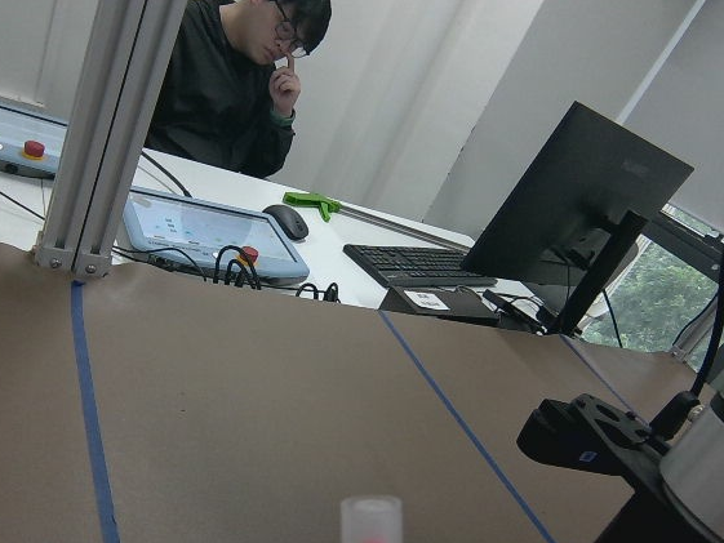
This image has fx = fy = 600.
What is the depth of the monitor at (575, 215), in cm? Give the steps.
Real size ≈ 31.0 cm
Edge pixels: (527, 282), (634, 135)
Size in pixels = √((634 - 527)² + (282 - 135)²) = 182 px
Depth = focal length × real size / size in pixels = 600 × 31.0 / 182 = 102.2 cm
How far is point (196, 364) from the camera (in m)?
0.556
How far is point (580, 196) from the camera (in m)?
1.048
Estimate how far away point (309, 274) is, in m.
1.012
